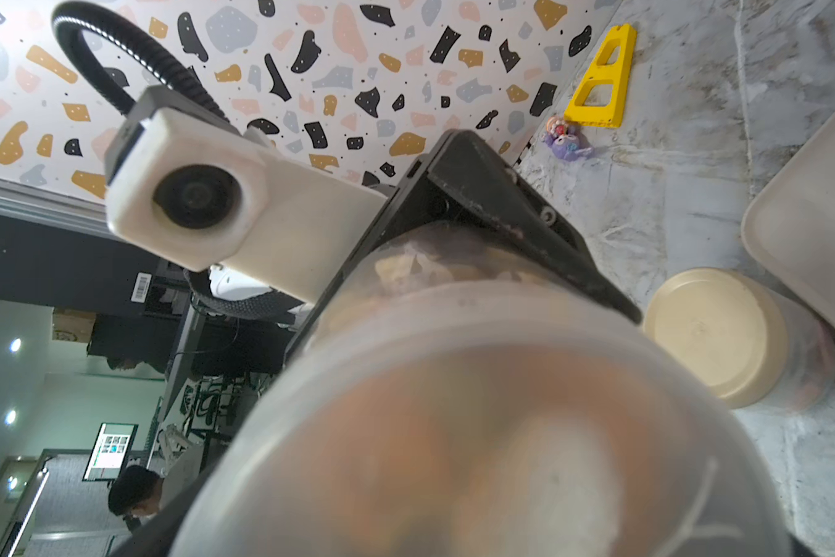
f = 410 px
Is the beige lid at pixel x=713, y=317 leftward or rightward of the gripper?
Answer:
Right
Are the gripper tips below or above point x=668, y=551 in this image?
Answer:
Above
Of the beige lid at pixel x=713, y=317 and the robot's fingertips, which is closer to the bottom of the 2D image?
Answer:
The robot's fingertips
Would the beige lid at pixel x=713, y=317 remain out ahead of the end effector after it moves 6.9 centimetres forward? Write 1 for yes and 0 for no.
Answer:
1
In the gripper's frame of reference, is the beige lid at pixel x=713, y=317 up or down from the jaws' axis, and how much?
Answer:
Down by 7.5 centimetres
